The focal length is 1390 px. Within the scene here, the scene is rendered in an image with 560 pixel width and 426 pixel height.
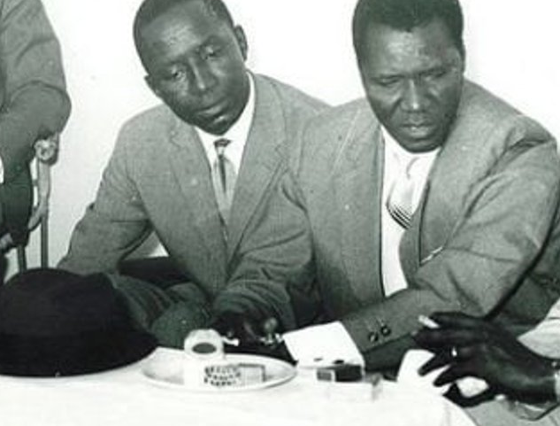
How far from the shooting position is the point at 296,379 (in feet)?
9.25

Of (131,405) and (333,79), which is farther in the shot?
(333,79)

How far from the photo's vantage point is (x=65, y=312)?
2.96 metres

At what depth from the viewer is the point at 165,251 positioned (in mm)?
4174

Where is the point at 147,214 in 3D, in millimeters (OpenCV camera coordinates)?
(-402, 6, 4195)

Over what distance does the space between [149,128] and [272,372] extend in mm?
1485

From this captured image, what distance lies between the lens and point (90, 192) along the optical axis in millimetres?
4260

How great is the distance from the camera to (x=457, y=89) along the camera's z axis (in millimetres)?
3756

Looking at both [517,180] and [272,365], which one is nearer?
[272,365]

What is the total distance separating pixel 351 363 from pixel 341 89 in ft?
4.20

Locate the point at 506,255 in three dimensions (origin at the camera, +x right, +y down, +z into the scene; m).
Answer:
(0.59, 0.11, 3.64)

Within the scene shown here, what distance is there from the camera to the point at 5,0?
4207 millimetres

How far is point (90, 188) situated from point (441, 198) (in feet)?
3.73

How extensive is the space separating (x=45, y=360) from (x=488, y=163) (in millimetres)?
1391

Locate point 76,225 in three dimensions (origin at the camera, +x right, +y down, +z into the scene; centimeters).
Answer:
(-63, 4, 427)

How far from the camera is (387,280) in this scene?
3832 millimetres

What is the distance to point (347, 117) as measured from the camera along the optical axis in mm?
3903

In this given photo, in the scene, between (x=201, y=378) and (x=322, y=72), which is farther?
(x=322, y=72)

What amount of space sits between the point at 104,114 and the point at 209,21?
456 millimetres

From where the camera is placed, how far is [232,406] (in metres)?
2.59

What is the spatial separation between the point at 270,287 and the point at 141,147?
59 centimetres
